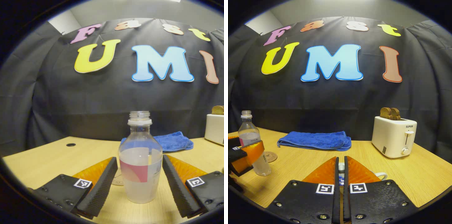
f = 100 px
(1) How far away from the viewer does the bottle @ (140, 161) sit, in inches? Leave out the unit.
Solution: 4.1
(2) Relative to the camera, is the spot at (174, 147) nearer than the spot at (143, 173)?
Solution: No
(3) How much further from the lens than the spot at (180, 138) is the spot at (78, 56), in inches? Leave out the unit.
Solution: 10.8
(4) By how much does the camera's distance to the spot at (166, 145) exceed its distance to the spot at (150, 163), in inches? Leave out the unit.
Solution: 10.4
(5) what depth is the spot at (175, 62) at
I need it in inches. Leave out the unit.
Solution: 17.7
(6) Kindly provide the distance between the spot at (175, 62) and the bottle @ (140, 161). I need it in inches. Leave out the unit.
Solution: 25.2
